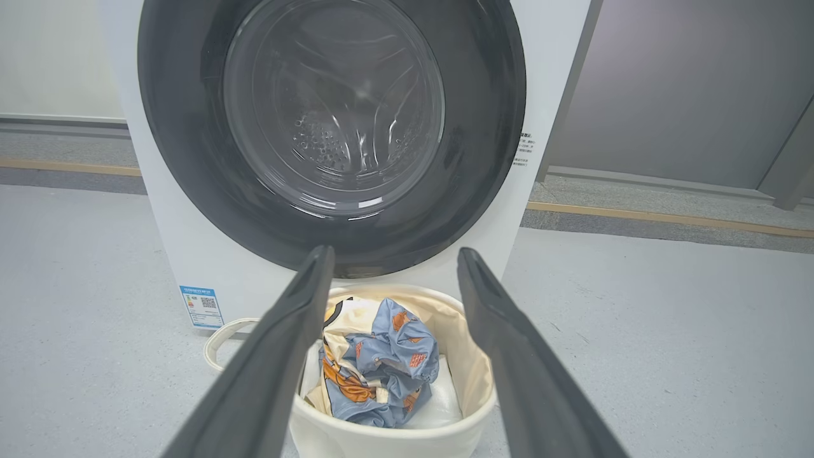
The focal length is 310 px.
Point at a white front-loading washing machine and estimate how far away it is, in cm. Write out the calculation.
Position in the image: (340, 119)
Endpoints: (139, 164), (538, 164)
Size in pixels = 538 − 139 = 399 px
Real size ≈ 60.1 cm
Distance from the camera = focal length × real size ÷ size in pixels = 310 × 60.1 ÷ 399 = 46.7 cm
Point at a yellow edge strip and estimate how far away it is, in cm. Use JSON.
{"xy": [603, 212], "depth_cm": 122.7}
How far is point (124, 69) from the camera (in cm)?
38.3
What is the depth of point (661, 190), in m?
1.46
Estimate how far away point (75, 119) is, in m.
1.32
